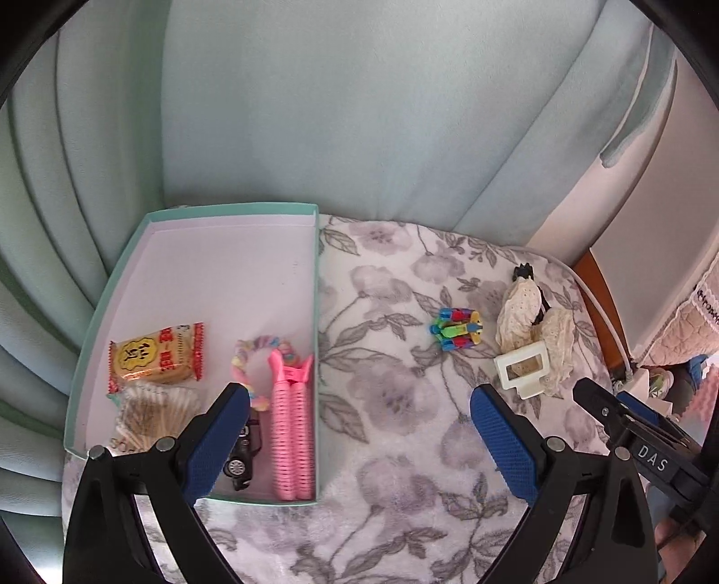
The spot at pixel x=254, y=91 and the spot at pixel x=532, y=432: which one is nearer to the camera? The spot at pixel x=532, y=432
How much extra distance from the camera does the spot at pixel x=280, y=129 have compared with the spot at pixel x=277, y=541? 9cm
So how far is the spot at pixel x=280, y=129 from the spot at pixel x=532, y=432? 30cm
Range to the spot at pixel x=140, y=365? 17cm
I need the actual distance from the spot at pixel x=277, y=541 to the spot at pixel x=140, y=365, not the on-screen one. 17cm
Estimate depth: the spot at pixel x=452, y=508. 17cm
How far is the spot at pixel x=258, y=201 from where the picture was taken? 31cm
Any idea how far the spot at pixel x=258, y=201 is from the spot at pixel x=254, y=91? 14cm
